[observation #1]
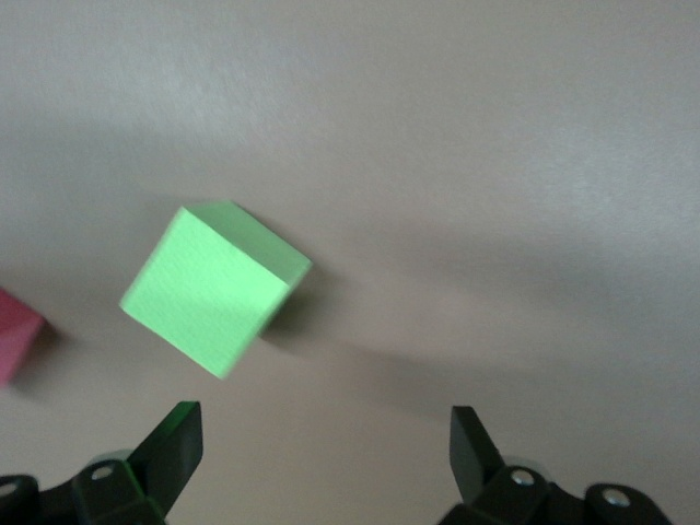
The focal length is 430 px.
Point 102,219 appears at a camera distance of 25.5 centimetres.
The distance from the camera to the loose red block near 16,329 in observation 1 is 25.5 centimetres.
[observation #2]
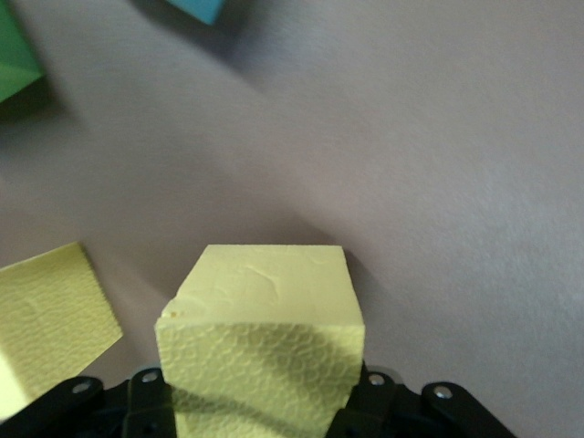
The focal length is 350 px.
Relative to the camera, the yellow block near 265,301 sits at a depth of 11.0 centimetres.
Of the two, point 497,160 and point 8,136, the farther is point 8,136.
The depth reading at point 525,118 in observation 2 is 14.3 centimetres.
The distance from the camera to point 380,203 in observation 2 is 16.0 centimetres.
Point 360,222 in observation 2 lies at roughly 16.3 centimetres from the camera.
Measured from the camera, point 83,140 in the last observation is 17.6 centimetres away.
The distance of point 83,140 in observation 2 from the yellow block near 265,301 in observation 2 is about 13.4 centimetres.
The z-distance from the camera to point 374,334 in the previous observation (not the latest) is 26.0 centimetres.
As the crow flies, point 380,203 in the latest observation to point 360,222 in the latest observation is 1.2 centimetres.
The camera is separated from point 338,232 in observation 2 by 16.6 centimetres.
